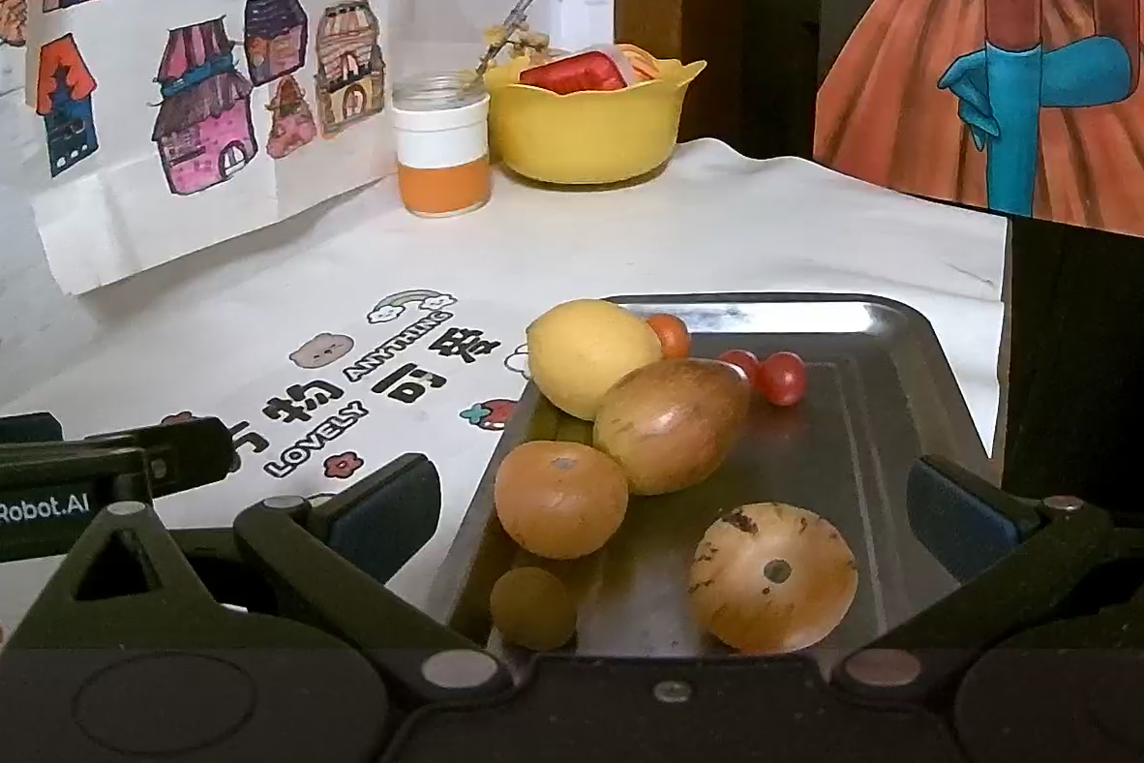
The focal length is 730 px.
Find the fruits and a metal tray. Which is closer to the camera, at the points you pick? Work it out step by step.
Fruits: pixel (671, 425), depth ≈ 27.1 cm
Metal tray: pixel (888, 394), depth ≈ 34.6 cm
Compare the depths: 27.1 < 34.6
Closer to the camera: fruits
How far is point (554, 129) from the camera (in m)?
0.589
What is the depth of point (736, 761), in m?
0.045
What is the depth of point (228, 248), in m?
0.446
